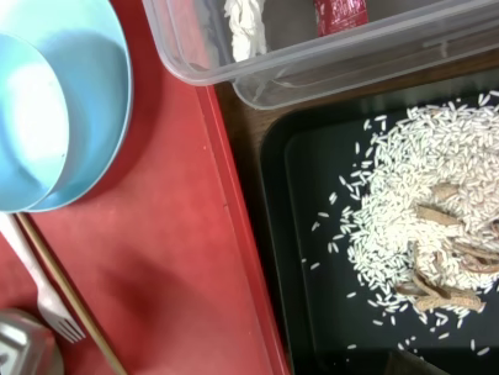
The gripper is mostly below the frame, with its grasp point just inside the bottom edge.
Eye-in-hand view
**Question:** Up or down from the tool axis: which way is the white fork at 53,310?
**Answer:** Down.

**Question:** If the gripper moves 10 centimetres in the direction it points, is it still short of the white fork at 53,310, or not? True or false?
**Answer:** True.

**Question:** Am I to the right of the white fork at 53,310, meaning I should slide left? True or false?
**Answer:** True.

